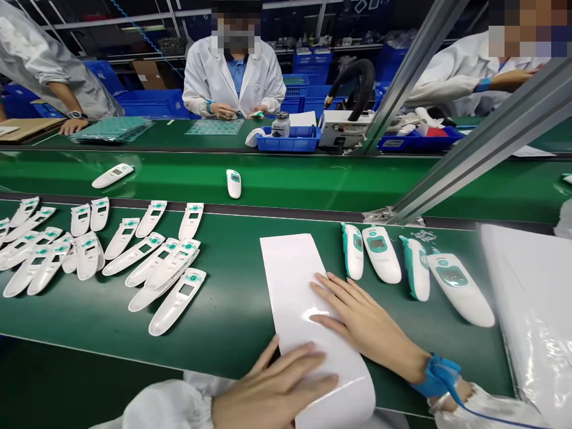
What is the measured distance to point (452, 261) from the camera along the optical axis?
0.39 metres

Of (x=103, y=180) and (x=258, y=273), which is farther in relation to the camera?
(x=103, y=180)

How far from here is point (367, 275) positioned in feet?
1.26

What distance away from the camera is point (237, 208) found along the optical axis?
0.46m

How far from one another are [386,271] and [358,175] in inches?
21.97

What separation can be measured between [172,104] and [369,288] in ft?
7.34

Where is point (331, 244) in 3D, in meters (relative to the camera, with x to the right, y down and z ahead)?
(0.090, 0.082, 0.421)

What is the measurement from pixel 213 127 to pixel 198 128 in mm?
71

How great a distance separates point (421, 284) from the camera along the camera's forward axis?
0.36 meters

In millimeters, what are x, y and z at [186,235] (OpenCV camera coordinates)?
(-221, 62, 397)

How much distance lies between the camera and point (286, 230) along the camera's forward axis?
43.0cm

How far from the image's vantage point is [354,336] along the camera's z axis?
0.28 metres

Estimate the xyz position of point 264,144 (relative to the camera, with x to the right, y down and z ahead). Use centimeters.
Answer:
(-7.5, -31.2, 64.0)

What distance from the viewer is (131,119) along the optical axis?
0.77m

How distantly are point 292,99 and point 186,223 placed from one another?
1622mm

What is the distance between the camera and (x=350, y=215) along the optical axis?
480mm

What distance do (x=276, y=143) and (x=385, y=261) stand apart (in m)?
0.54

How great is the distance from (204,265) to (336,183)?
0.69 metres

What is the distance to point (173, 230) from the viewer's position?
1.339ft
